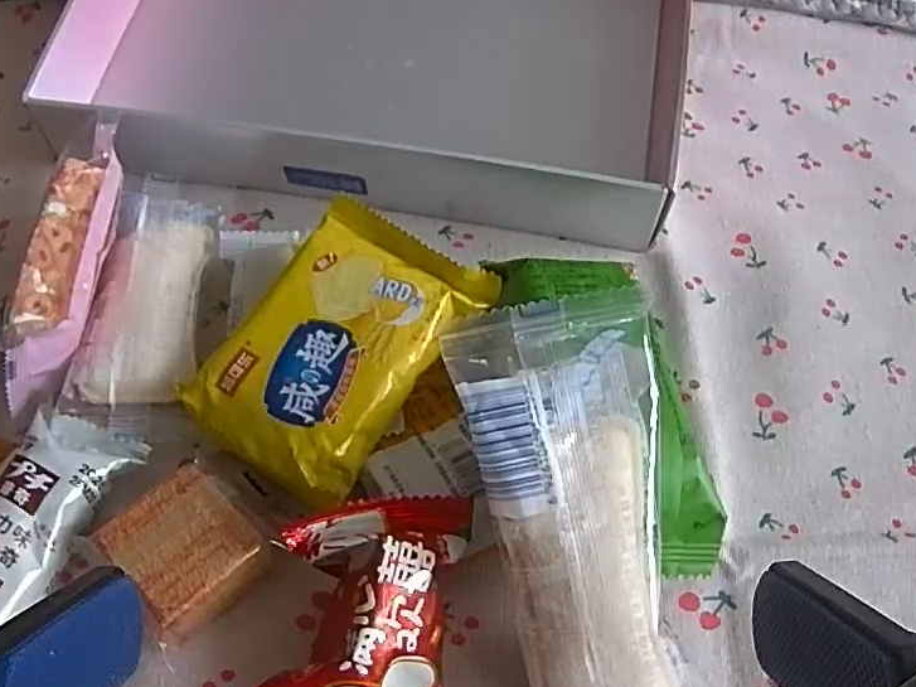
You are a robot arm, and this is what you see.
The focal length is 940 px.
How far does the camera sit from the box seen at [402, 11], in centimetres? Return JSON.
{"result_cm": 40.5}
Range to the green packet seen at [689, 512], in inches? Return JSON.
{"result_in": 9.8}
